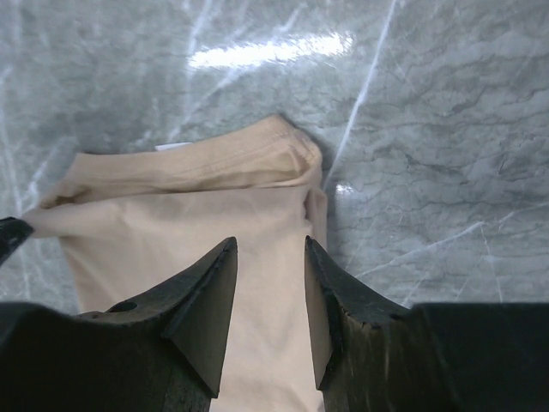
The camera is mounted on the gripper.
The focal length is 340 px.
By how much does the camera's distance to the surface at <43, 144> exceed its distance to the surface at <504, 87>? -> Around 13.5 centimetres
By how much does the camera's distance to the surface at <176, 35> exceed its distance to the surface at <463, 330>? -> Around 17.2 centimetres
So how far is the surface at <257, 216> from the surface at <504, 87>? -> Around 13.7 centimetres
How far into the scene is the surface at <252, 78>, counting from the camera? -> Around 19.6 centimetres
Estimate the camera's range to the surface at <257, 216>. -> Around 19.4 centimetres
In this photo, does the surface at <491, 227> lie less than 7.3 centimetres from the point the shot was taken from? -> No
